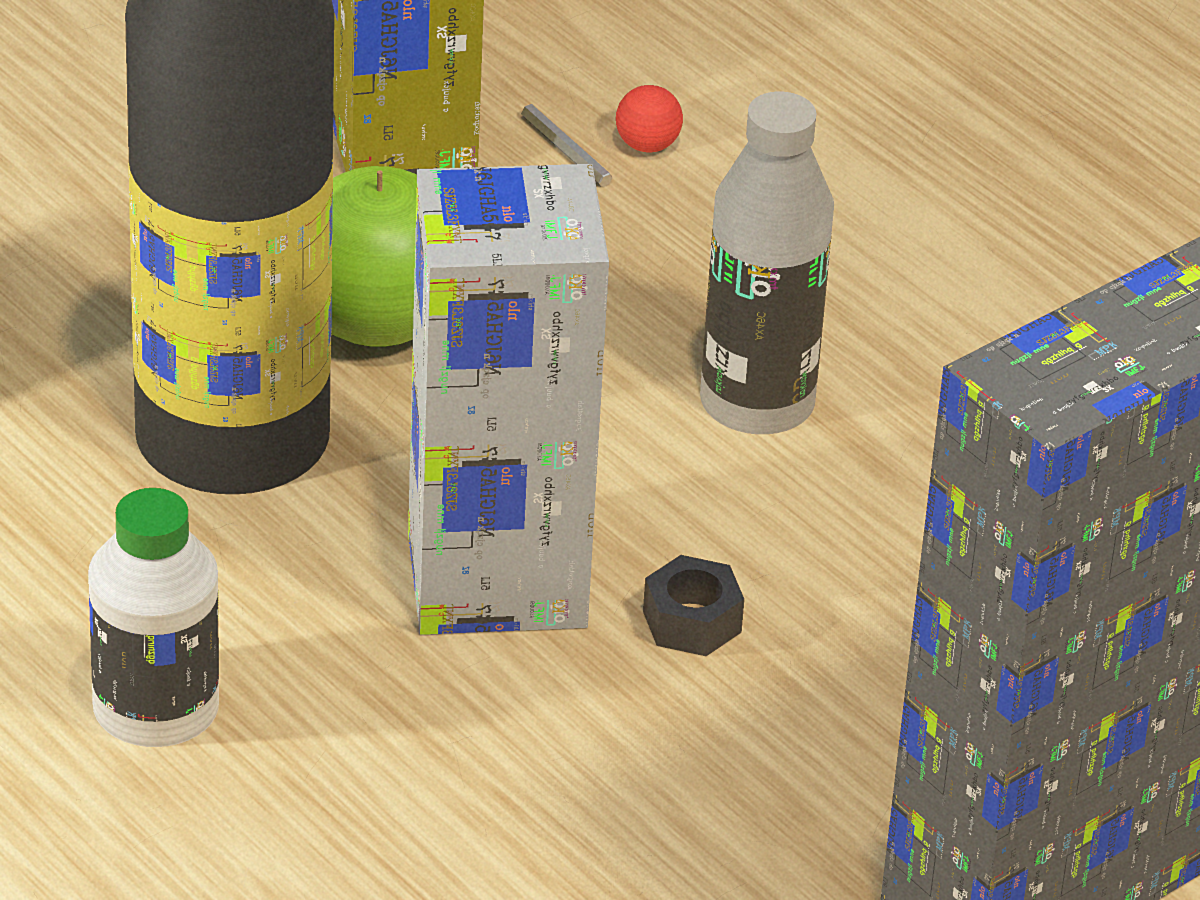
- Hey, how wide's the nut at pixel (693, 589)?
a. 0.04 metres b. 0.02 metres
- a
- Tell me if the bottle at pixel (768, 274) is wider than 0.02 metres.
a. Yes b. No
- a
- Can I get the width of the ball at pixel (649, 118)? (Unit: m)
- 0.03 metres
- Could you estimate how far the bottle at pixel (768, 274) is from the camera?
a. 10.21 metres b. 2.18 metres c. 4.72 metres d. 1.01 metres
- b
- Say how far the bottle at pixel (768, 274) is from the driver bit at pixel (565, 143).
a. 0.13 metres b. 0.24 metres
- b
